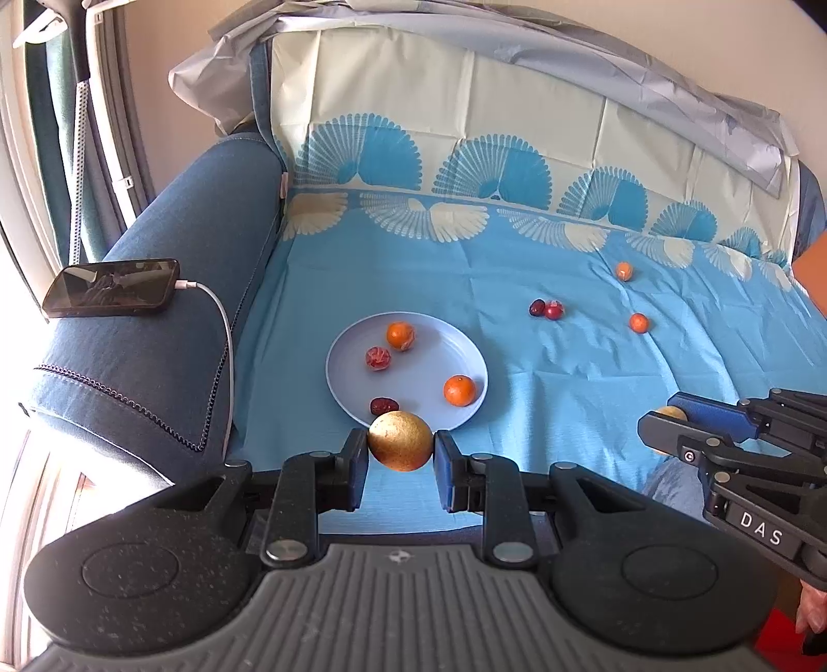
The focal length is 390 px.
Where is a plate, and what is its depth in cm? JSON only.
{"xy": [440, 353], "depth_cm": 52.2}
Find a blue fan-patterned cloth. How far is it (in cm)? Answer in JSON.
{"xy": [466, 253], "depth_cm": 70.3}
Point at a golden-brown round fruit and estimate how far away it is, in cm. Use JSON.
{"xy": [400, 439], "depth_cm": 14.2}
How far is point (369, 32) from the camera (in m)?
0.570
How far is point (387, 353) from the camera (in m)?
0.486
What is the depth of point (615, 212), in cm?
82.7
